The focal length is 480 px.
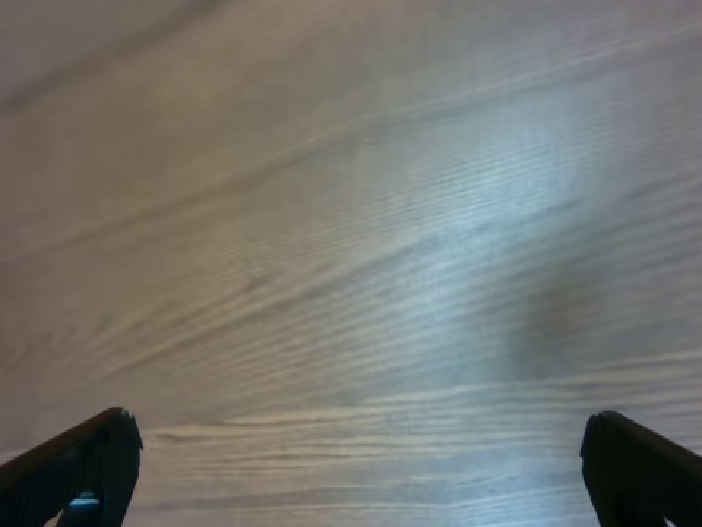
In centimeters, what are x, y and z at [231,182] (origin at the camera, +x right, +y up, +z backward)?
(-10.7, 7.3, -42.9)

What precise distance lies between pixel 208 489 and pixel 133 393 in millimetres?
122

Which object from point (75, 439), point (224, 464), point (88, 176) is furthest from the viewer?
point (88, 176)

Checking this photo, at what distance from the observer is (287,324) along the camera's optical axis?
0.417 meters

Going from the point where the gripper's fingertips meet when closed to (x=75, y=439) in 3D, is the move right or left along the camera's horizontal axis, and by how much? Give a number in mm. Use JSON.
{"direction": "left", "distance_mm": 46}

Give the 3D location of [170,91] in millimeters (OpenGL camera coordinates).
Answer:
(-170, 162, -447)

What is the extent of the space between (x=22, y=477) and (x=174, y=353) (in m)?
0.418

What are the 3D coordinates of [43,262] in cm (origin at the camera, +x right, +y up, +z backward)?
(-33.2, 0.1, -51.5)

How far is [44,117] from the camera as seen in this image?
50.3cm

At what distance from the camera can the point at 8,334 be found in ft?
1.770

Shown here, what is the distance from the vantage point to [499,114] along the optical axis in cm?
34.7

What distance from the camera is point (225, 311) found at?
43.7 centimetres

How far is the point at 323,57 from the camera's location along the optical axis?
39.2cm

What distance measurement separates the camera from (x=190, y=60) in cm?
43.7

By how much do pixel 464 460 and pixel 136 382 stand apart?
1.065 feet

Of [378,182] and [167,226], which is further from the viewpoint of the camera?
[167,226]

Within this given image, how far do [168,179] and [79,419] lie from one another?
0.278 metres

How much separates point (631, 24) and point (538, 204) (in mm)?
134

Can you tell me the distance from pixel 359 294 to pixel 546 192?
6.45 inches

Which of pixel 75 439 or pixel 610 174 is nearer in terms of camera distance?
pixel 75 439

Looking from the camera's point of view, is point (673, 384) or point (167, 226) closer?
point (673, 384)

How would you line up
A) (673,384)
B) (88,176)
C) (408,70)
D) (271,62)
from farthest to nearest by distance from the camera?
(88,176) > (271,62) > (408,70) > (673,384)

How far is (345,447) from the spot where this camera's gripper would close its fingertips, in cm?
33.2

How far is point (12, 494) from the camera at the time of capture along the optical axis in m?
0.063

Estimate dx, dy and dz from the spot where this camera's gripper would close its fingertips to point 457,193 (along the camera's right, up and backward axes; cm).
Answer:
(8.0, 8.7, -26.6)

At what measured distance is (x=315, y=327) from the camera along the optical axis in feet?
1.338

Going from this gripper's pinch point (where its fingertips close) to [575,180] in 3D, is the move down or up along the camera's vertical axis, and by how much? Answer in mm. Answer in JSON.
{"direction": "up", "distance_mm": 93}
